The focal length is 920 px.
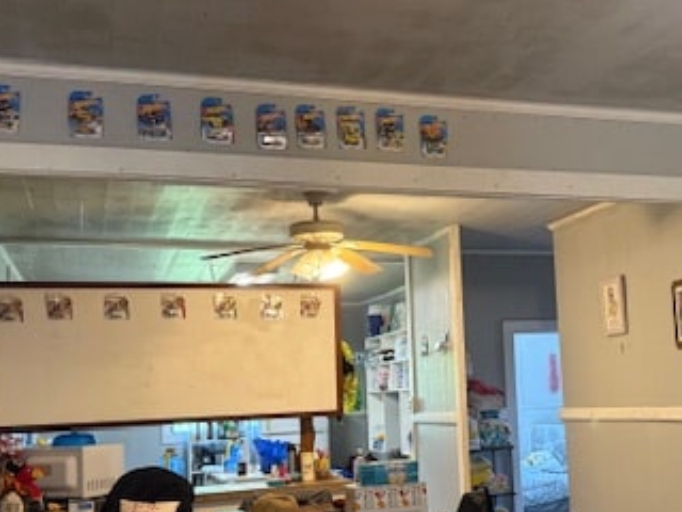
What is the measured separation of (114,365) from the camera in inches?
223

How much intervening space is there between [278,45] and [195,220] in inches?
109

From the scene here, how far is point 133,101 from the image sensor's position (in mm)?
3232

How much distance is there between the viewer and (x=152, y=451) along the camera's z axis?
30.7 ft

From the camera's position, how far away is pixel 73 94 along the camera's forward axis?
10.4 feet

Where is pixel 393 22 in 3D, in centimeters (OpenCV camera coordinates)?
(16, -70, 283)

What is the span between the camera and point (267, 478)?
6.26m

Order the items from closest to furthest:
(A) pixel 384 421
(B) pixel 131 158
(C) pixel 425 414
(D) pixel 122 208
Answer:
(B) pixel 131 158 → (D) pixel 122 208 → (C) pixel 425 414 → (A) pixel 384 421

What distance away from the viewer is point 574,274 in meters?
5.89

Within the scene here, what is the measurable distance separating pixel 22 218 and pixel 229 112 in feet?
8.81

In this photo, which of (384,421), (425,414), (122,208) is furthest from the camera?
(384,421)

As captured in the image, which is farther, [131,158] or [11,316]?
[11,316]

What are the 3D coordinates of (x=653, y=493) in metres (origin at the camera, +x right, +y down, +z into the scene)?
(1.75, 1.33, 4.91)

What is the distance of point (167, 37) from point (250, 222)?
284 cm

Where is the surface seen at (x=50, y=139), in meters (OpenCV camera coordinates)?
(-0.92, -0.36, 3.13)

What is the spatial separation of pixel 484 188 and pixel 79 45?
4.75ft

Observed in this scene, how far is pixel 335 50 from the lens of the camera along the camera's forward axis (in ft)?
10.0

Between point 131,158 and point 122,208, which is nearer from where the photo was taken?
point 131,158

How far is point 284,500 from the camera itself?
4.26 metres

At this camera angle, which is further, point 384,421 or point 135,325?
point 384,421

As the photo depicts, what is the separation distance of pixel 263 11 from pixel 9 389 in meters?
3.51

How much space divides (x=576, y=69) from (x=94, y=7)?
61.7 inches

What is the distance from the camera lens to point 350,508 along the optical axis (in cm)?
419
